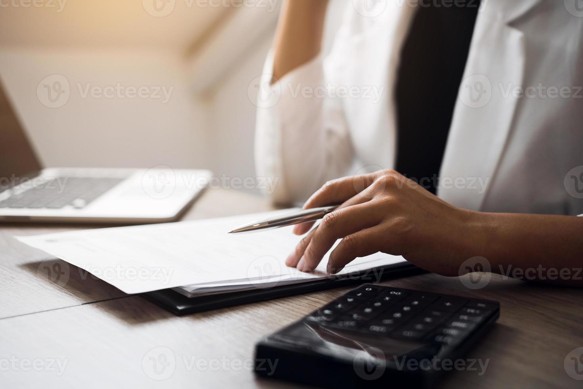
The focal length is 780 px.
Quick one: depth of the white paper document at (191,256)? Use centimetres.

About 59.5 cm.

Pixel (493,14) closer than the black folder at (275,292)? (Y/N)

N.

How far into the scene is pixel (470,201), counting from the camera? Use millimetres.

About 854 mm.

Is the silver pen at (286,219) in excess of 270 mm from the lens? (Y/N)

Y.

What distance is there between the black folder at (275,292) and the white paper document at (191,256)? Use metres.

About 0.091 m.

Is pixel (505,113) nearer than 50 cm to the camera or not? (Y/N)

N.

